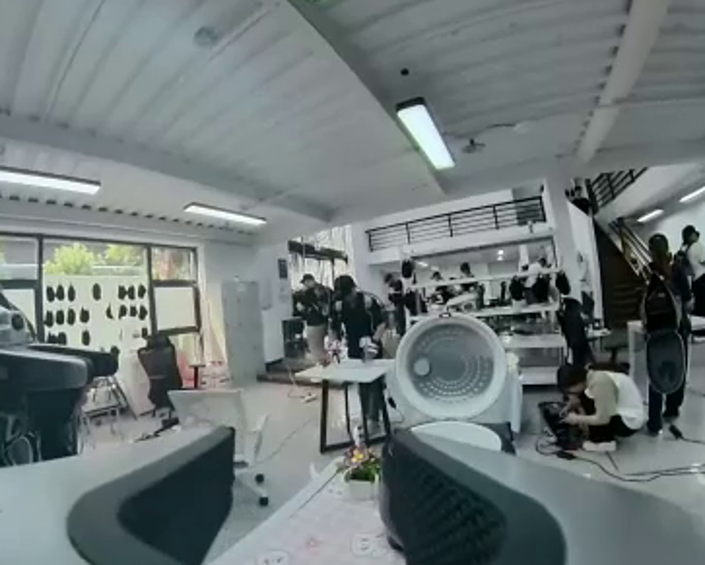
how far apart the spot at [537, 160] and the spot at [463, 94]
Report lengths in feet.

I get 6.5 feet.

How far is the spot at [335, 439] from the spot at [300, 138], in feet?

9.4 feet

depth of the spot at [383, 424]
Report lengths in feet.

Estimated at 8.4 feet.

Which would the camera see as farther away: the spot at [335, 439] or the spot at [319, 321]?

The spot at [319, 321], by depth.

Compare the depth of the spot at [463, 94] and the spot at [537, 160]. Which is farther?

That's the spot at [537, 160].

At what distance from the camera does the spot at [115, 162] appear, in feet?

Approximately 6.5 feet.

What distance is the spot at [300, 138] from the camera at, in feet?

Roughly 8.6 feet.

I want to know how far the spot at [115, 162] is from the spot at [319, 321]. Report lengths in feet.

10.3 feet

